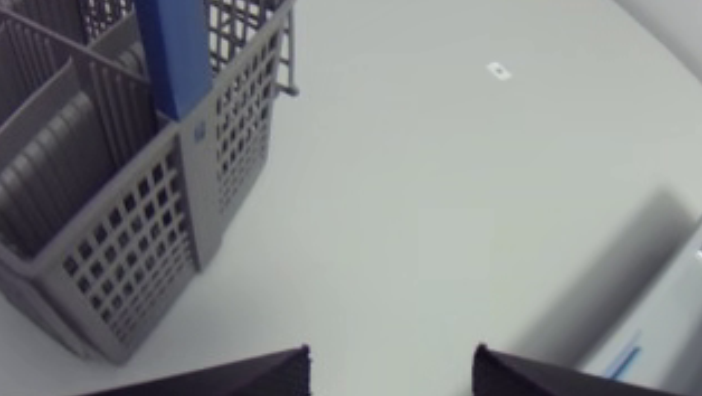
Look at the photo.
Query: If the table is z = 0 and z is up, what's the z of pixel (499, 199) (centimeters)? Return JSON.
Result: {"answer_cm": 0.0}
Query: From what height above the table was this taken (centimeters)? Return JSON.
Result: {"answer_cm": 24.0}
